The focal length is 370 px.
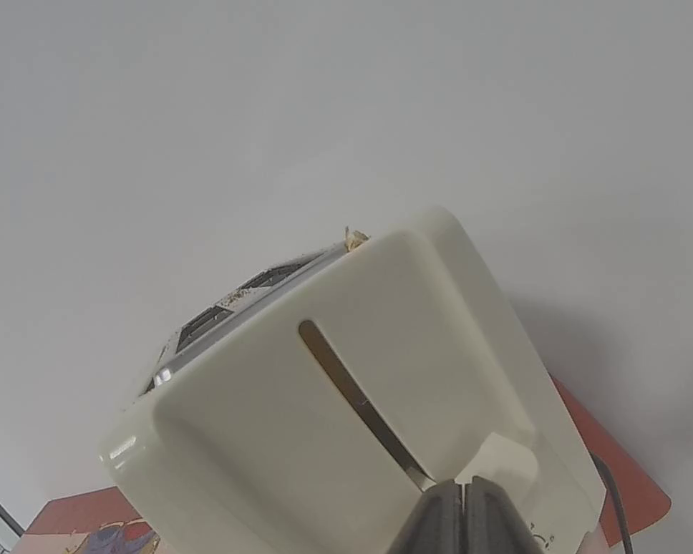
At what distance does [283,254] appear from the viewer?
0.299 metres

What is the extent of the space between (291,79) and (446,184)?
13.1 centimetres

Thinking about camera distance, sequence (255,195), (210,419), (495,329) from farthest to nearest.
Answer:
(255,195), (495,329), (210,419)

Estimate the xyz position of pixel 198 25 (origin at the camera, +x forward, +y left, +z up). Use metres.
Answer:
(0.258, 0.122, 0.186)

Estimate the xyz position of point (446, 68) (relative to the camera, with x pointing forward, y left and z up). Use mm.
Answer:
(215, -56, 135)

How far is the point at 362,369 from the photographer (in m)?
0.089

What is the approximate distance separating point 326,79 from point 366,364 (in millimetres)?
218

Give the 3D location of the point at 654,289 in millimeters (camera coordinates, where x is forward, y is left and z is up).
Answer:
(215, -229, -7)

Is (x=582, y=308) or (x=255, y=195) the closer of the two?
(x=582, y=308)

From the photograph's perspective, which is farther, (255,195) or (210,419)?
(255,195)

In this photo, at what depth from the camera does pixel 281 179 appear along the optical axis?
0.277m

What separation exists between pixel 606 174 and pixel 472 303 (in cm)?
18.3

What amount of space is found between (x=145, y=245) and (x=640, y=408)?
478mm

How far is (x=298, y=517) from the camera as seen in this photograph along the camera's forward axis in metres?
0.078

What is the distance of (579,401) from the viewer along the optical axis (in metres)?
0.266

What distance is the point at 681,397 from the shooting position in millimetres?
233

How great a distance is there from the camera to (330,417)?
86mm

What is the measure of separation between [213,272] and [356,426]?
10.60 inches

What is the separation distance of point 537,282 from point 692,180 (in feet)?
0.455

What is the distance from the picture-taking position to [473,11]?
0.196 meters

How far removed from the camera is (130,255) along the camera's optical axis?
355 millimetres

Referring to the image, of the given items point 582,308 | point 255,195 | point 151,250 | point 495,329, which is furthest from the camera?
point 151,250

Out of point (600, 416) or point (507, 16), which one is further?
point (600, 416)
